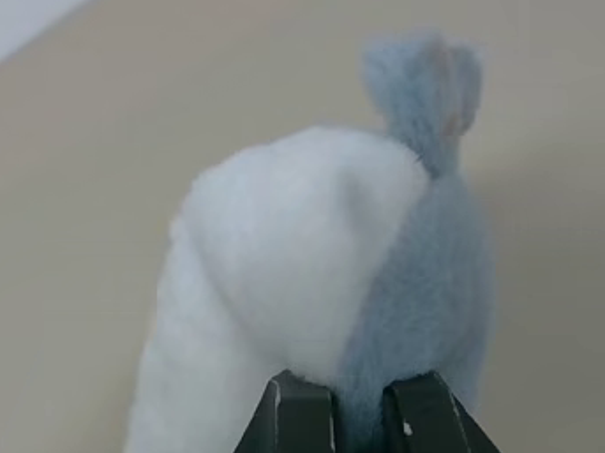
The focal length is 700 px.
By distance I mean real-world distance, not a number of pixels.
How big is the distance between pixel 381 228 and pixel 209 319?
2.9cm

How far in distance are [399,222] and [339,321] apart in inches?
0.59

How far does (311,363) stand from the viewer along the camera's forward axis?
8.4 centimetres

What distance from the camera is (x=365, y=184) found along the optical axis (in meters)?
0.09

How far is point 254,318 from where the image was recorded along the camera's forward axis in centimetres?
9.0

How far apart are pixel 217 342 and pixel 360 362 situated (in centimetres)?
2.4

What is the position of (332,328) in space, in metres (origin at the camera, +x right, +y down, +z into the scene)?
(0.004, 0.012, 0.083)

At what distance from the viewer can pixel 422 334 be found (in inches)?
3.36

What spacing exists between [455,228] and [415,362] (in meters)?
0.02

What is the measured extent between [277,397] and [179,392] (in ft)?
0.10

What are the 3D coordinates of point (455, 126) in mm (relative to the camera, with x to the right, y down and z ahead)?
(21, -14, 101)

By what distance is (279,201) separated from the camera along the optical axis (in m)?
0.09

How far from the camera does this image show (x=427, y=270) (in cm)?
8.8

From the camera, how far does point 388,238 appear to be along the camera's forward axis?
87mm

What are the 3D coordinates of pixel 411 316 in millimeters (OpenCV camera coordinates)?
(13, 11, 85)

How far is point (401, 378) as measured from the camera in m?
0.08

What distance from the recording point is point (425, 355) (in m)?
0.09

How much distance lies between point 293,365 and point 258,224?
1.9cm
